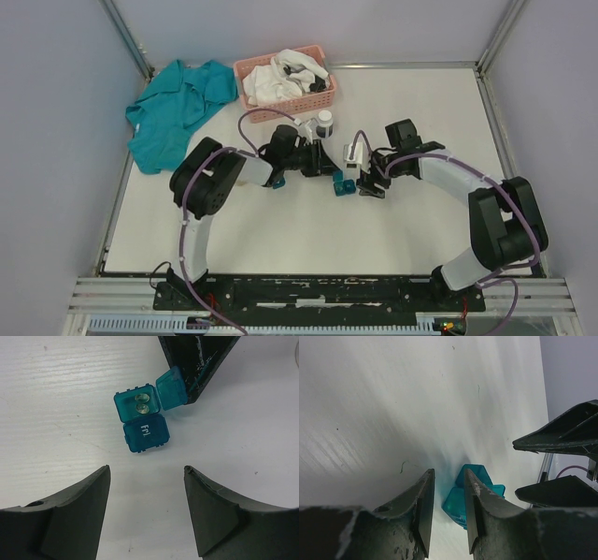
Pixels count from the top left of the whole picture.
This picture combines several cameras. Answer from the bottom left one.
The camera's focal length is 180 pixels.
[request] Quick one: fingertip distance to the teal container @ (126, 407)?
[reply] 5.8 cm
